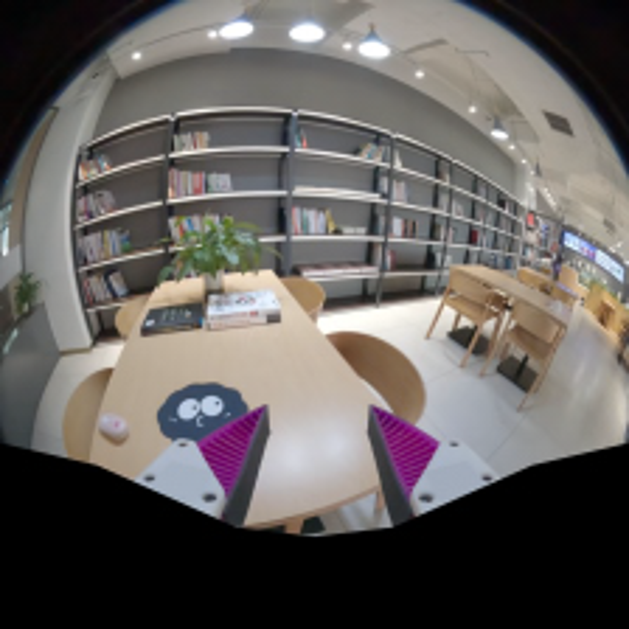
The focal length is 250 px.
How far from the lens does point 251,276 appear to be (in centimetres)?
136.4

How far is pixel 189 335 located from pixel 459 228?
156.72 inches

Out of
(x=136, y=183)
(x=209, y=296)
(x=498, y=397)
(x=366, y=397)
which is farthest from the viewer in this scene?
(x=136, y=183)

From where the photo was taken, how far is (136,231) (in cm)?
182.8

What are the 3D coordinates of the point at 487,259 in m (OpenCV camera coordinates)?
(3.306, -1.038, 3.784)

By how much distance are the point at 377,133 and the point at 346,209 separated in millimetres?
1028

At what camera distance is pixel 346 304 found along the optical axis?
2898 mm

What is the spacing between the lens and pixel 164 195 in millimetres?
1589

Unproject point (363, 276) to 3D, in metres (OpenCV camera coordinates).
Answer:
(0.546, -0.419, 2.714)

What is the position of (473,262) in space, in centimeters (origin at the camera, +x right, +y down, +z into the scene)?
(278.6, -90.3, 361.8)

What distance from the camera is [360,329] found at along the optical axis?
2.42 metres

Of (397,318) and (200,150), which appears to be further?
(397,318)

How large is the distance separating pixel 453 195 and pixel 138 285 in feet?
14.00

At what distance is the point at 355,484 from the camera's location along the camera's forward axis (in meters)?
0.35

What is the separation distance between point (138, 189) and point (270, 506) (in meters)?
2.60

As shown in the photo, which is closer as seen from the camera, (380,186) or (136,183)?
(136,183)

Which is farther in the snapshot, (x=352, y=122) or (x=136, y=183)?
(x=352, y=122)

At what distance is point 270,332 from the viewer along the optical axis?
81.3 cm

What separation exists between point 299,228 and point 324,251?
21.28 inches

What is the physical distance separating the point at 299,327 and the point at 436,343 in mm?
1863

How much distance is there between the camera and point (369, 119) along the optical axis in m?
2.08

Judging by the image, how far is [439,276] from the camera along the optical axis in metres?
3.13

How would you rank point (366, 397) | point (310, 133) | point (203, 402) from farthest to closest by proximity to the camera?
1. point (310, 133)
2. point (366, 397)
3. point (203, 402)
